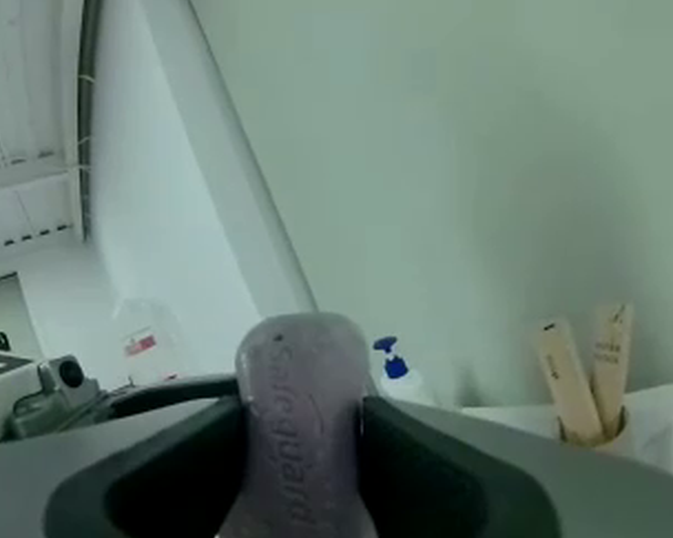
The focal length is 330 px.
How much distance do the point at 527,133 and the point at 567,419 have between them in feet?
1.272

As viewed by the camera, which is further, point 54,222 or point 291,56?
point 54,222

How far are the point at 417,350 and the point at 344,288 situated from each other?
236 millimetres

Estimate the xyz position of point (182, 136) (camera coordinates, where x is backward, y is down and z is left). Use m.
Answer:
(-0.869, -0.389, 0.451)

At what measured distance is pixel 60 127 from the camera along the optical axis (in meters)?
2.027

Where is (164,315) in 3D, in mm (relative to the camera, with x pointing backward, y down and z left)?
(-1722, 277, 951)

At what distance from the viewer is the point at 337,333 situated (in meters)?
0.113

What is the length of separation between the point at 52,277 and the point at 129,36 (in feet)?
13.563

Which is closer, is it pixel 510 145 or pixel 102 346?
pixel 510 145

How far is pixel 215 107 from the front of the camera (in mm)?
914

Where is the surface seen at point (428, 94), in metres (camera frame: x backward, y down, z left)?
(-0.531, -0.301, -0.166)

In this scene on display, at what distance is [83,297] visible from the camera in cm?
377.1

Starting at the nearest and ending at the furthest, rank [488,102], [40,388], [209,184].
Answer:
[40,388]
[488,102]
[209,184]

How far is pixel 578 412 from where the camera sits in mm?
317

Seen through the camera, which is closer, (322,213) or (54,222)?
(322,213)

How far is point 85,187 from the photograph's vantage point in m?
2.877

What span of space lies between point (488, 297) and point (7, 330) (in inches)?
210.02

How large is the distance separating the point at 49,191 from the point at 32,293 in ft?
5.308

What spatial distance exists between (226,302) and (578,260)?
0.893m

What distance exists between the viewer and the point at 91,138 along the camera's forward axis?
6.795ft

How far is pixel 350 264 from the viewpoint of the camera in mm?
813

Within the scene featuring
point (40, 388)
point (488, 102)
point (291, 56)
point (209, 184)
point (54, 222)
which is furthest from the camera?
point (54, 222)

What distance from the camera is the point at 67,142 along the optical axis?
2.011 meters
